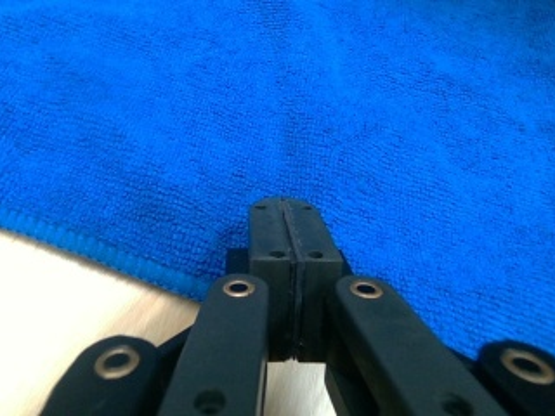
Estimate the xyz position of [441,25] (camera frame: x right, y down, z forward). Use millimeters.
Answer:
(91, -103, 219)

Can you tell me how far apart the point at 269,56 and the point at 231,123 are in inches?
1.77

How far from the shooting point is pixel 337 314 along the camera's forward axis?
71 millimetres

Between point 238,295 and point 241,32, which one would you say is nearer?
point 238,295

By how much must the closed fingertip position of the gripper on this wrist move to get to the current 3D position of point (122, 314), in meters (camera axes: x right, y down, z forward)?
(-0.048, 0.026, 0.001)

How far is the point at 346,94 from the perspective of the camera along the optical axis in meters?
0.172

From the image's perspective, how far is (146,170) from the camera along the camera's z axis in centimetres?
11.8

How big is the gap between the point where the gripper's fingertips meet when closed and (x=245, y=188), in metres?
0.024

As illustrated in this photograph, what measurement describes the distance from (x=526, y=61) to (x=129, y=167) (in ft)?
0.728

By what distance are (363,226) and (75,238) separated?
3.80 inches

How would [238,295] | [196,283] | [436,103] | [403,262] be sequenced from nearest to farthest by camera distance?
[238,295]
[196,283]
[403,262]
[436,103]

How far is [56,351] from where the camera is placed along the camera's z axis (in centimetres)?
10.7

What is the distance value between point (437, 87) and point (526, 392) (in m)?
0.168

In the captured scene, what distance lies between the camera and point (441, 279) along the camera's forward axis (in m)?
0.133

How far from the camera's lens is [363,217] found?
144 millimetres

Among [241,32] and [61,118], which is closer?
[61,118]

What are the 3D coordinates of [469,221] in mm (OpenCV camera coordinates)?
(75, 5, 155)

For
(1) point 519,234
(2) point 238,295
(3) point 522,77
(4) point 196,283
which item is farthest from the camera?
(3) point 522,77

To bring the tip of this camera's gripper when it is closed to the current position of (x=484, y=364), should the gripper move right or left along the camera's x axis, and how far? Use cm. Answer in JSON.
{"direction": "right", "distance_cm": 3.2}

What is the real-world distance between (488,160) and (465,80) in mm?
49

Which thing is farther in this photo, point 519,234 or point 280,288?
point 519,234

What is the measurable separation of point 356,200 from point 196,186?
6.1 cm

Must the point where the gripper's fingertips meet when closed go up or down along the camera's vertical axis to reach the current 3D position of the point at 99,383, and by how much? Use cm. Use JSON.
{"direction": "down", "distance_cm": 1.7}

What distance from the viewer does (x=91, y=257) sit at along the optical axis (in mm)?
98

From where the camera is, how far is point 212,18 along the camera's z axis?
0.173 metres

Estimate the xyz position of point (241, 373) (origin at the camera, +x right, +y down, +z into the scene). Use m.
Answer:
(-0.005, 0.023, 0.052)

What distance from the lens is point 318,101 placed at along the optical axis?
0.539 feet
